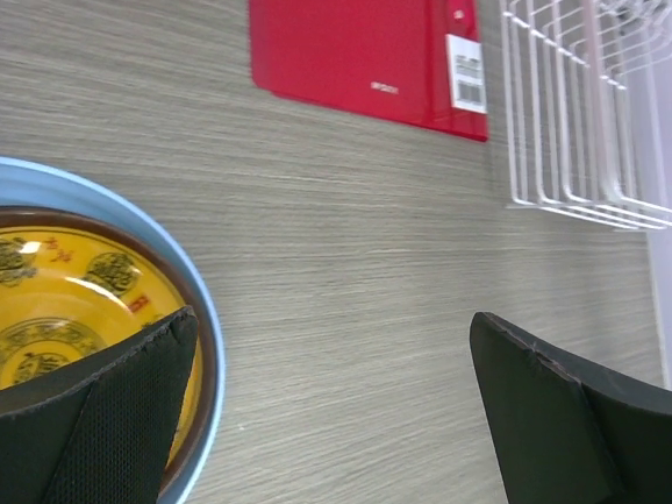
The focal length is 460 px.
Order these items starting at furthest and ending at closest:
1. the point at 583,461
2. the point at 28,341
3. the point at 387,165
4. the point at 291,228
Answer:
the point at 387,165 > the point at 291,228 > the point at 28,341 > the point at 583,461

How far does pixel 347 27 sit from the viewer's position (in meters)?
0.35

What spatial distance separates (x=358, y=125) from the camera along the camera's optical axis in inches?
13.84

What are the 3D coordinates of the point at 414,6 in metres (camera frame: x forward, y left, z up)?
(0.398, -0.069, 0.214)

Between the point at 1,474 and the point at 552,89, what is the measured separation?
1.968 ft

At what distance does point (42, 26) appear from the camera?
23.8 centimetres

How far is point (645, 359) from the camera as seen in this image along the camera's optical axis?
1.932ft

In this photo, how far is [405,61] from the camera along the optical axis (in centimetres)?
38.5

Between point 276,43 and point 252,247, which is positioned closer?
point 252,247

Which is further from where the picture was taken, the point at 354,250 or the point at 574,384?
the point at 354,250

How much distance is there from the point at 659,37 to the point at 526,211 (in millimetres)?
502

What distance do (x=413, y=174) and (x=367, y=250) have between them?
0.08 meters

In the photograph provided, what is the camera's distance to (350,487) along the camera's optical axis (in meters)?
0.31

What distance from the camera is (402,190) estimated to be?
1.212 ft

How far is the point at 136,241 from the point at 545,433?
0.20m

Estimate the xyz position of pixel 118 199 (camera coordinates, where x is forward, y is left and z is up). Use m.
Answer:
(0.220, 0.104, 0.025)

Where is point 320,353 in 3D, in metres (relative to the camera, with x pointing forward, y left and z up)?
(0.306, 0.010, -0.068)

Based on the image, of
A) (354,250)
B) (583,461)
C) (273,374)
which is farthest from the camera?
(354,250)

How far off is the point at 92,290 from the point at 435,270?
256 mm

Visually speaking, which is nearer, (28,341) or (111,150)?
(28,341)

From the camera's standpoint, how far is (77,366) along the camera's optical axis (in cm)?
9.7

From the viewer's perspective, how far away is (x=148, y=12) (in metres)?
0.27

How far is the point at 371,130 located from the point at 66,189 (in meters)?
0.22
